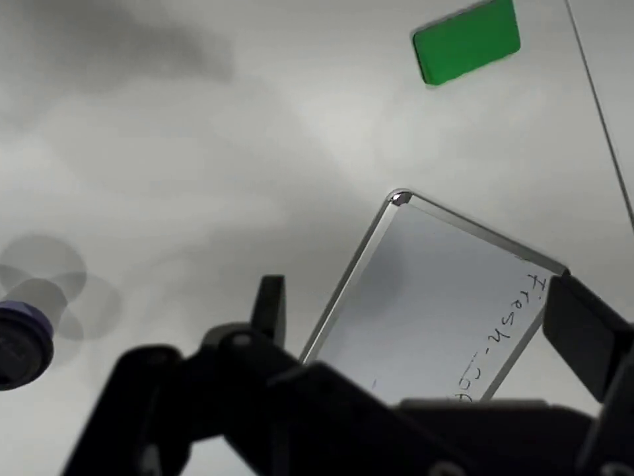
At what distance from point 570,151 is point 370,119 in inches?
9.97

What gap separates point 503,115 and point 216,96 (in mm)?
314

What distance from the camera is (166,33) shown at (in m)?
0.452

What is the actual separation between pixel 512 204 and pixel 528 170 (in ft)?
0.142

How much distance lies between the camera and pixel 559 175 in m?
0.582

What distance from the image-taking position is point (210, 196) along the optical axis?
51.2 cm

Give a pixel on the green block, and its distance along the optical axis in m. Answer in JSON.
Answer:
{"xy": [467, 42], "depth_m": 0.496}

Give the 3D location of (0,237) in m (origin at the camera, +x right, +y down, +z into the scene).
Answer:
(-0.315, 0.000, 0.486)

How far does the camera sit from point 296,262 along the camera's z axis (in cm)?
55.9

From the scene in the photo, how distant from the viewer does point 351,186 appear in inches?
21.18

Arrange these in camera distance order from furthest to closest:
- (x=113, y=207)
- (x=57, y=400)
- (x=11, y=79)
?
(x=57, y=400) > (x=113, y=207) > (x=11, y=79)

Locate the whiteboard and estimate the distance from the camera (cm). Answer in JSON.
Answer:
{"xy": [424, 291], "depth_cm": 60.6}

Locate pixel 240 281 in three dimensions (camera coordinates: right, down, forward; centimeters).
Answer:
(-8.8, 5.0, 55.4)

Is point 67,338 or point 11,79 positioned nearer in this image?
point 11,79

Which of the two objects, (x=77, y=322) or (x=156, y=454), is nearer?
(x=156, y=454)

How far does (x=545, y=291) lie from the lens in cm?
64.2

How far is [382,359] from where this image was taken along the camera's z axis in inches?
24.89

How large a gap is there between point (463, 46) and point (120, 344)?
49.4cm

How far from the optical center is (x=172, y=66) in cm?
46.2
